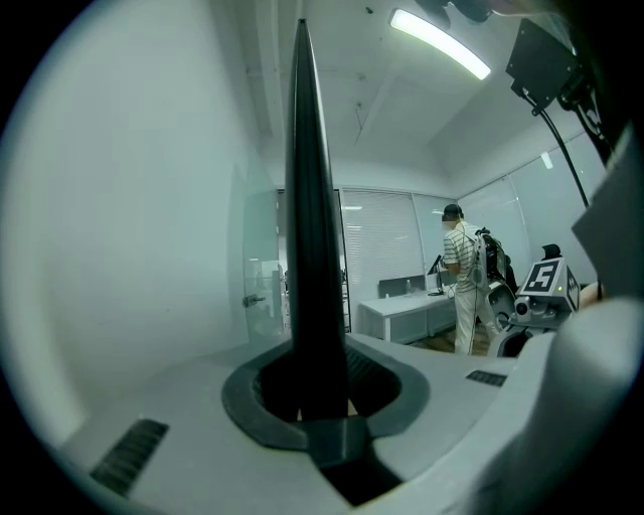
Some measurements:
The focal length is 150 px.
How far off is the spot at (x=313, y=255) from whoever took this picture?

6.4cm.

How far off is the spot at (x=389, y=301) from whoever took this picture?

167.1cm.

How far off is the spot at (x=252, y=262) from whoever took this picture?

108.6cm.

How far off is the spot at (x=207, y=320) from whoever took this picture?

61.4cm.

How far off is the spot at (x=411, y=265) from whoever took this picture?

196.9cm.

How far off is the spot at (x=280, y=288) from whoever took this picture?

175.8cm.

